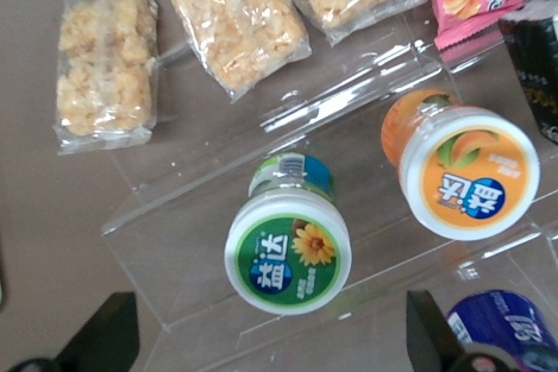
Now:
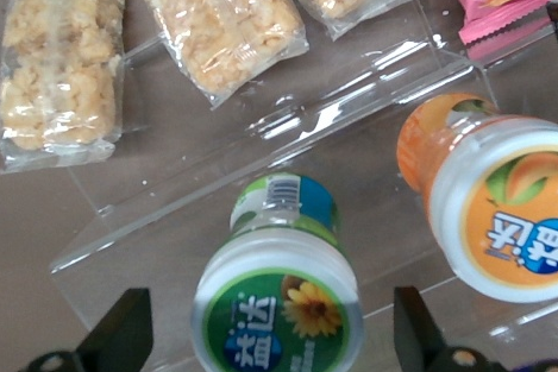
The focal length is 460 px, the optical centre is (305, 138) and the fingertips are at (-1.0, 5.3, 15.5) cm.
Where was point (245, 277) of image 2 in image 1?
[265, 221]
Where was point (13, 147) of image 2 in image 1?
[68, 133]
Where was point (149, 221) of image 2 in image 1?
[182, 192]
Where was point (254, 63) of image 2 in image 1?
[266, 65]
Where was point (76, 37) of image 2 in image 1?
[120, 42]
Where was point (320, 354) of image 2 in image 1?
[319, 278]
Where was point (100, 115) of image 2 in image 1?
[141, 107]
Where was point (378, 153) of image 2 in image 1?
[367, 137]
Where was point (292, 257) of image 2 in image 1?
[299, 206]
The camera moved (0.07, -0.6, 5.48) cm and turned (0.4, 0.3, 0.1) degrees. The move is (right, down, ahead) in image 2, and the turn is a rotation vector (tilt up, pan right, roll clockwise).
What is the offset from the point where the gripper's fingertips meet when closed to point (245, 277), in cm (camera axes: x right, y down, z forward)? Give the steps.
In image 1: (265, 221)
Lens distortion: small
Without the rotation = (265, 221) rotated by (-0.4, -0.3, -0.1) degrees = (263, 224)
Disparity in y = 224 - 277 = -53 px
Pixels from centre = 224 - 138 = 86 px
Depth = (focal length * move down - pixels from centre * move ahead) / disparity = (460 * (-0.6) - 86 * 5.48) / (-53) = (-276 - 471.28) / (-53) = -747.28 / (-53) = 14.1 cm
Right of the camera = (x - centre x) * depth / focal length = (245 - 305) * 14.1 / 460 = -1.8 cm
Down from the camera = (y - centre y) * depth / focal length = (277 - 138) * 14.1 / 460 = 4.3 cm
Offset = (right, down, depth) - fingertips = (-1.8, 4.3, 14.1) - (-1.0, 5.3, 15.5) = (-0.8, -1.0, -1.4) cm
Would closing now pinch that exact spot? maybe
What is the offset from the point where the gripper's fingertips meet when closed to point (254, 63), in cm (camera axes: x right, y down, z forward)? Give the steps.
In image 1: (266, 65)
Lens distortion: small
Without the rotation = (266, 65) rotated by (-0.4, -0.3, -0.1) degrees = (263, 68)
Disparity in x = 263 - 254 = 9 px, too small to triangulate
Depth ~ 23.8 cm
Right of the camera = (x - centre x) * depth / focal length = (254 - 305) * 23.8 / 460 = -2.6 cm
Down from the camera = (y - centre y) * depth / focal length = (63 - 138) * 23.8 / 460 = -3.9 cm
Offset = (right, down, depth) - fingertips = (-2.6, -3.9, 23.8) - (-1.0, 5.3, 15.5) = (-1.6, -9.2, 8.3) cm
Would closing now pinch that exact spot? no
